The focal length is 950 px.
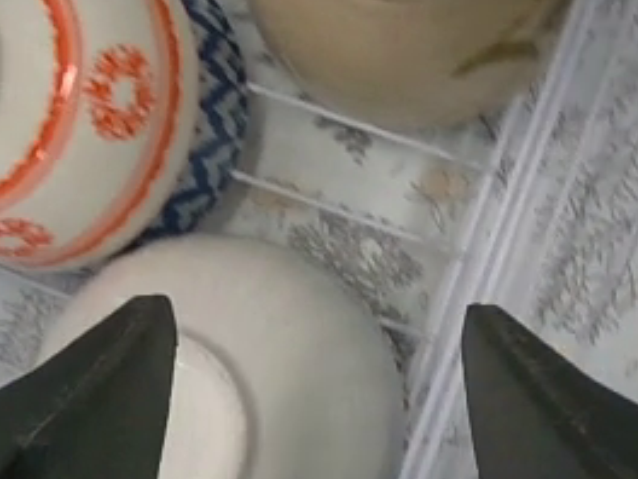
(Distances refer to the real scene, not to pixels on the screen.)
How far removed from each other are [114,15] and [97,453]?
0.191m

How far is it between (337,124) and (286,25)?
0.215 ft

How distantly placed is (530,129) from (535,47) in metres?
0.053

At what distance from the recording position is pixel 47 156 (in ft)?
0.865

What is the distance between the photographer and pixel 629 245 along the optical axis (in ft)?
1.056

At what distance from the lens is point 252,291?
259 millimetres

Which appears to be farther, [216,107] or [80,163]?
[216,107]

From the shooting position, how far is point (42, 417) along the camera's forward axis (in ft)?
0.311

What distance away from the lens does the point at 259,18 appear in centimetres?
28.8

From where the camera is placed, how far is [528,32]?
0.271 meters

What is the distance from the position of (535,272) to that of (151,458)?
21.7cm

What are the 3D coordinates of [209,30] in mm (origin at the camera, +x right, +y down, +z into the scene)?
(-35, -67, 302)

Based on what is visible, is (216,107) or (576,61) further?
(576,61)

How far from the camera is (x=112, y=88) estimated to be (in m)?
0.265

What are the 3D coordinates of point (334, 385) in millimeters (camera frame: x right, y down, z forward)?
(4, 39, 257)

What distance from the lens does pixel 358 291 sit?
1.108ft

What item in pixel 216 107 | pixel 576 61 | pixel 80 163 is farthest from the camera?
pixel 576 61

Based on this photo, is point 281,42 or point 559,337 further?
point 559,337

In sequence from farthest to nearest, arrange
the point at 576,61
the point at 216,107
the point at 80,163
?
the point at 576,61, the point at 216,107, the point at 80,163

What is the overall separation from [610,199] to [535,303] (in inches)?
1.72

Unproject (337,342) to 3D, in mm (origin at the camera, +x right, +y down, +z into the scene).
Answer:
(5, 28, 261)

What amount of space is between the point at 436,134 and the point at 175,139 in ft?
0.321

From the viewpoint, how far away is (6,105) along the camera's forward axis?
0.849 feet
